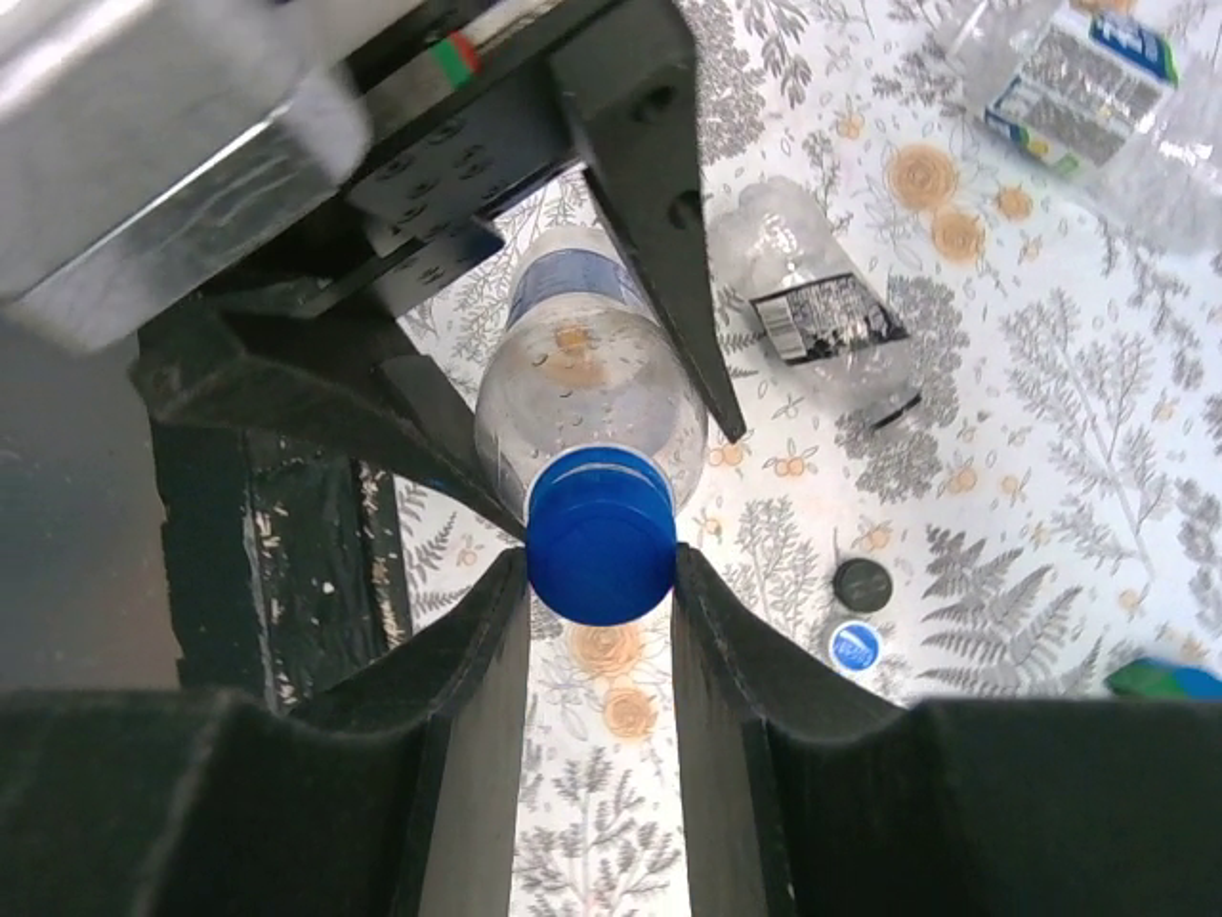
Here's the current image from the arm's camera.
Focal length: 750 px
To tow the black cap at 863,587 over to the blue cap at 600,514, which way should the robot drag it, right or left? left
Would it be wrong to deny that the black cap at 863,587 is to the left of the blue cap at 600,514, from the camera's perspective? no
